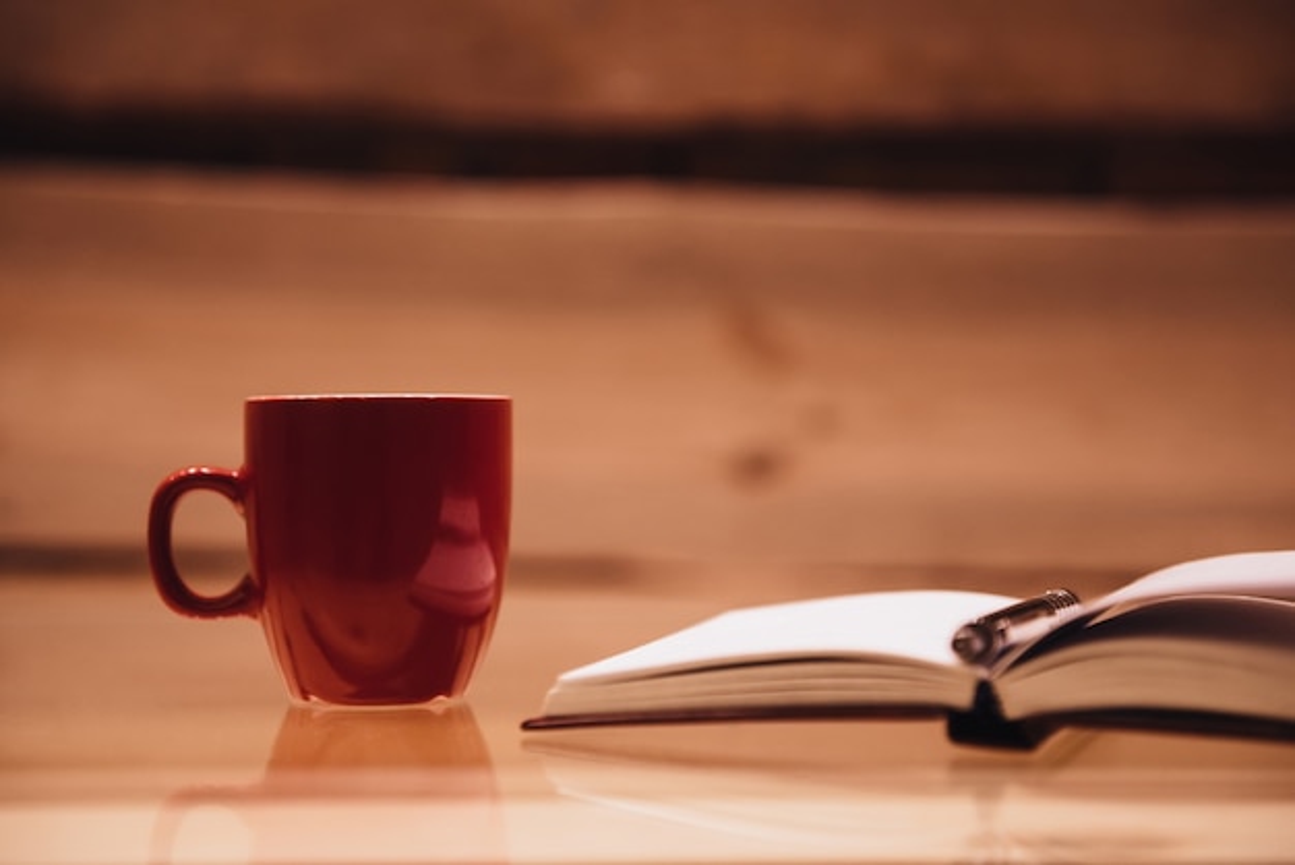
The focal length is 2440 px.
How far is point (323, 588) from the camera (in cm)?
76.6
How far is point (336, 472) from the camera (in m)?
0.763
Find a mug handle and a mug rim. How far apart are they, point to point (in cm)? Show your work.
Mug handle: at (166, 553), depth ≈ 79.9 cm
Mug rim: at (375, 398), depth ≈ 76.0 cm
Gap across the image ≈ 8.9 cm
Depth gap = 79.9 - 76.0 = 3.9 cm
Total distance = √(gap across the image² + depth gap²) = √(8.9² + 3.9²) = 9.7 cm
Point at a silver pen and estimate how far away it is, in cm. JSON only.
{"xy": [1014, 625], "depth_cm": 73.0}
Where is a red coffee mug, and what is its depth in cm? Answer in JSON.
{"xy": [360, 541], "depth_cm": 76.3}
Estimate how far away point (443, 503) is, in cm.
77.0
